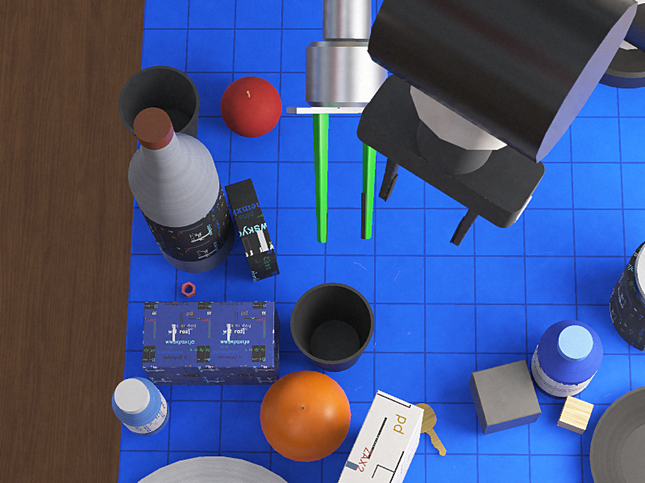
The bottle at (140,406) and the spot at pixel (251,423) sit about 0.13 m from each other.
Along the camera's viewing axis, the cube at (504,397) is 1.37 m out.
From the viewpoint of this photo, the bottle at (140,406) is 1.33 m away.
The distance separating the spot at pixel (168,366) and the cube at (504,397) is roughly 0.31 m.
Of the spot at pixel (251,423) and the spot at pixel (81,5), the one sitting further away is the spot at pixel (81,5).
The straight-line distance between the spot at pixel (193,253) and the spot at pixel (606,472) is 0.43 m.
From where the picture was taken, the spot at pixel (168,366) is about 1.36 m away.
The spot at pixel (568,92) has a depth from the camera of 0.80 m.
